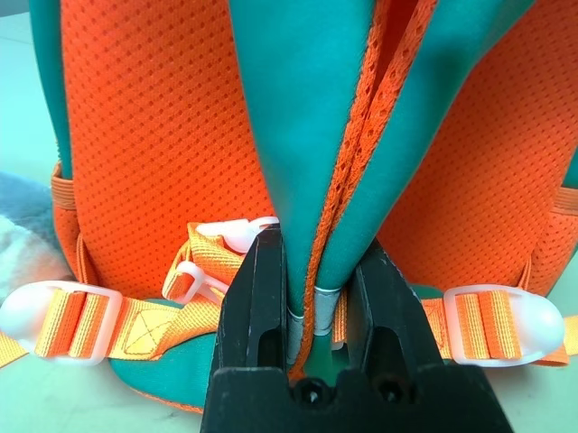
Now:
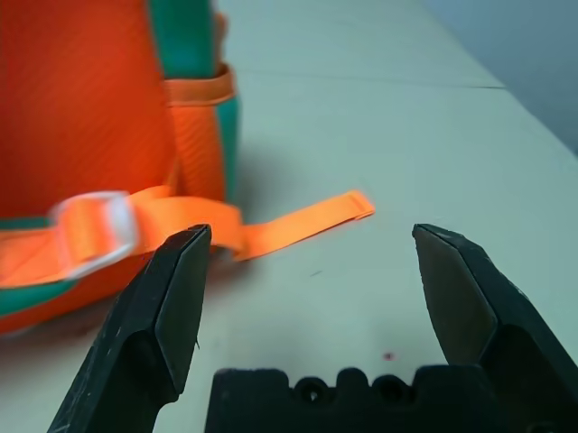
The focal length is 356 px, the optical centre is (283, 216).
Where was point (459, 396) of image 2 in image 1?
on the gripper
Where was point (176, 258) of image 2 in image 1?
on the gripper
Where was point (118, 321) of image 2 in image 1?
on the gripper
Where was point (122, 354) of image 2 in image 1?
on the gripper
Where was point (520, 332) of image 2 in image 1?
on the gripper
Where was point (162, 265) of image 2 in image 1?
on the gripper
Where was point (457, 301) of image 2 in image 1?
on the gripper
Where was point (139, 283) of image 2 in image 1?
on the gripper
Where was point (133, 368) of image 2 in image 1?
on the gripper
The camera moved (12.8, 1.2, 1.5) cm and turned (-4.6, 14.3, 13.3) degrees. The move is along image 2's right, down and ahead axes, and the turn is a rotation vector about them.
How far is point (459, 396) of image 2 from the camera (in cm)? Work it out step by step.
In image 1: it moves with the camera, so can't triangulate
Estimated depth: about 5.9 cm
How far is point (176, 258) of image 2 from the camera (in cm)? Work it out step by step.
In image 1: it moves with the camera, so can't triangulate
Estimated depth: about 10.1 cm
